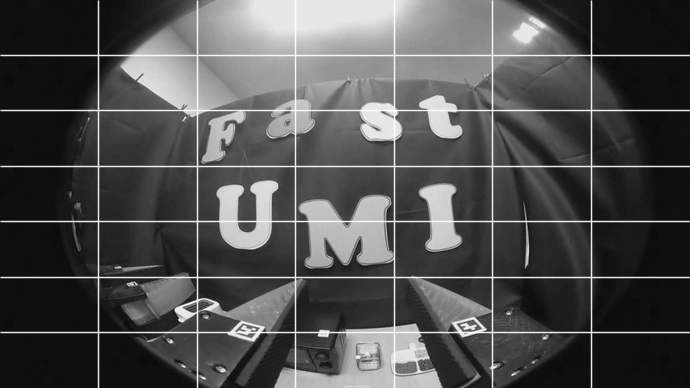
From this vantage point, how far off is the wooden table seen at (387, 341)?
504mm

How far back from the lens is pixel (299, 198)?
745mm

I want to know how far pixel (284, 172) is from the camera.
761mm

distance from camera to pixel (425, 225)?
699mm

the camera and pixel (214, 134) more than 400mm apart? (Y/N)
Y

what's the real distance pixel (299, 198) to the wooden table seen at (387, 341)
731mm

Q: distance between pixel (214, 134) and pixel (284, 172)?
497mm

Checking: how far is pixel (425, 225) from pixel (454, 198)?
185mm

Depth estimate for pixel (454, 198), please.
710mm

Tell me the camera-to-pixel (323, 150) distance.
784mm

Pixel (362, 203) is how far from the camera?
733mm

